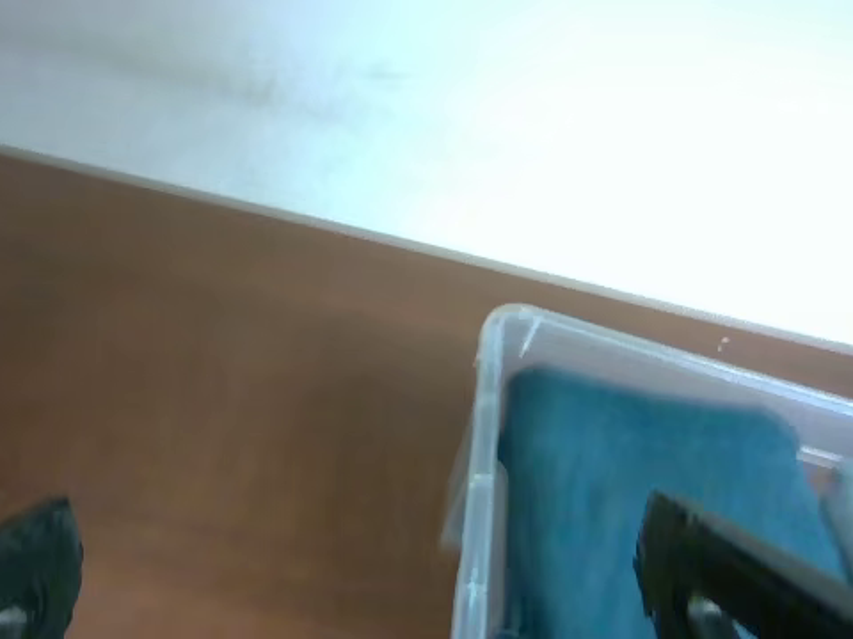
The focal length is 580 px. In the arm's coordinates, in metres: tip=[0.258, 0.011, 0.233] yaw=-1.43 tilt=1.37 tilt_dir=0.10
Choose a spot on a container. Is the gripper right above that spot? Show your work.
Container: at (530, 336)
Going straight down, the gripper lands: below the image
Error right in the image ≈ 0.120 m
Error up in the image ≈ 0.207 m
Image right, in the arm's axes = (cos(yaw), sin(yaw)) = (cos(-1.43), sin(-1.43)) = (0.140, -0.990)
Image up, in the arm's axes = (-sin(yaw), cos(yaw)) = (0.990, 0.140)
Move = error right · image right + error up · image up = 0.120 · (0.140, -0.990) + 0.207 · (0.990, 0.140) = (0.222, -0.090) m
New position = tip + move = (0.258, 0.011) + (0.222, -0.090) = (0.480, -0.079) m
Distance to move = √(0.222² + (-0.090)²) = 0.240 m
Lined up (within 0.02 m)? 0.240 ≥ 0.02, so no
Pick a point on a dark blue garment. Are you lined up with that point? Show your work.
Dark blue garment: at (605, 442)
Going straight down, the gripper lands: below the image
Error right in the image ≈ 0.142 m
Error up in the image ≈ 0.131 m
Image right, in the arm's axes = (cos(yaw), sin(yaw)) = (cos(-1.43), sin(-1.43)) = (0.140, -0.990)
Image up, in the arm's axes = (-sin(yaw), cos(yaw)) = (0.990, 0.140)
Move = error right · image right + error up · image up = 0.142 · (0.140, -0.990) + 0.131 · (0.990, 0.140) = (0.150, -0.122) m
New position = tip + move = (0.258, 0.011) + (0.150, -0.122) = (0.408, -0.111) m
Distance to move = √(0.150² + (-0.122)²) = 0.193 m
Lined up (within 0.02 m)? 0.193 ≥ 0.02, so no
